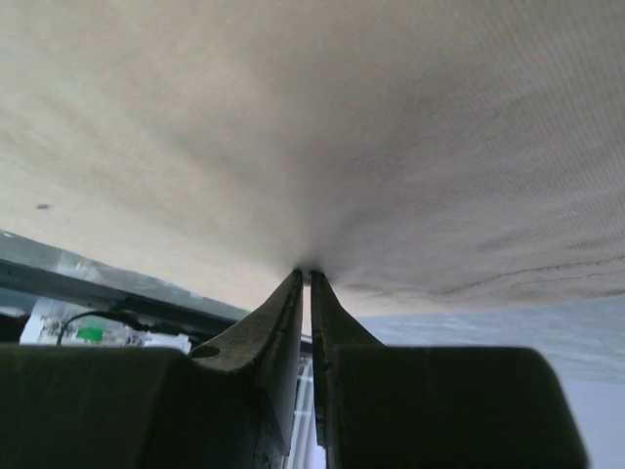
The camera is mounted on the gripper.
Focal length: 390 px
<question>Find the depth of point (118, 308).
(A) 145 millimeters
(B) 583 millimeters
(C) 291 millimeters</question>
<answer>C</answer>
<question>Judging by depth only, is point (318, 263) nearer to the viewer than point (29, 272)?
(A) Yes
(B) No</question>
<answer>A</answer>
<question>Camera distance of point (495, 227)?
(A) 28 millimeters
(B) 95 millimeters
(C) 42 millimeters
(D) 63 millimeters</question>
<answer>B</answer>
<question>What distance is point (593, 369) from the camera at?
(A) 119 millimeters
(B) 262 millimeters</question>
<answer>B</answer>
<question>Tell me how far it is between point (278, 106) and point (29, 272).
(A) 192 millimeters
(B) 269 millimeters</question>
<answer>B</answer>
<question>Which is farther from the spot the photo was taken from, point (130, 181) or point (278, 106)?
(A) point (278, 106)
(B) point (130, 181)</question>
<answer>B</answer>
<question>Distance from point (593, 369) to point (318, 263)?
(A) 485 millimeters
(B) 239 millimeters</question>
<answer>B</answer>
